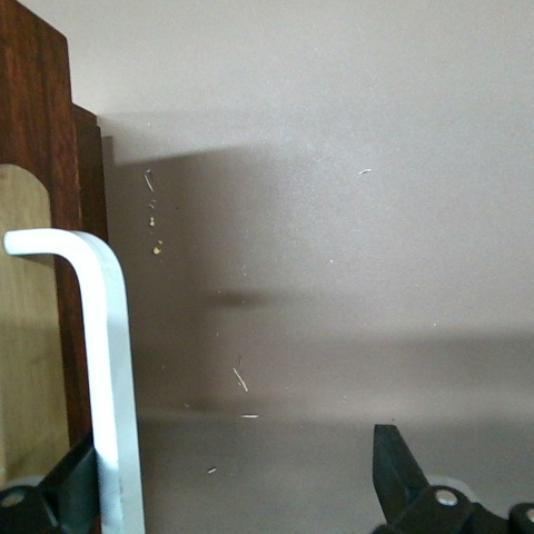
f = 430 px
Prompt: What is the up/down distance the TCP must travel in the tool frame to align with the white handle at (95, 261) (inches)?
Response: up: 2.7 inches

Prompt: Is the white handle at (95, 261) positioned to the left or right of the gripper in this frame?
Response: left

